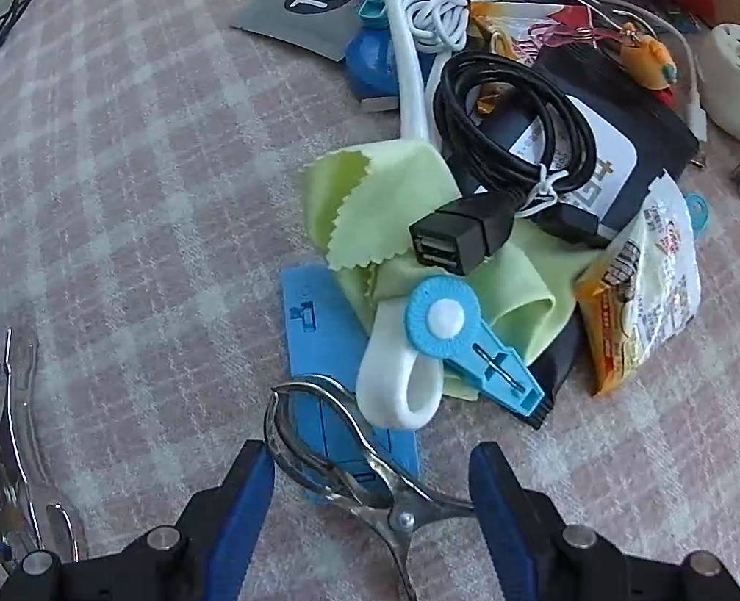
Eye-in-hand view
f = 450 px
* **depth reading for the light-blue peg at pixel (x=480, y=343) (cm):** 11.8
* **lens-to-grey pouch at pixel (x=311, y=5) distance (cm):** 19.8
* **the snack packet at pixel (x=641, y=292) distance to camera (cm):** 12.7
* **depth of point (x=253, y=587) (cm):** 13.0
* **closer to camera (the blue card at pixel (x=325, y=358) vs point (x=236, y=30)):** blue card at pixel (x=325, y=358)
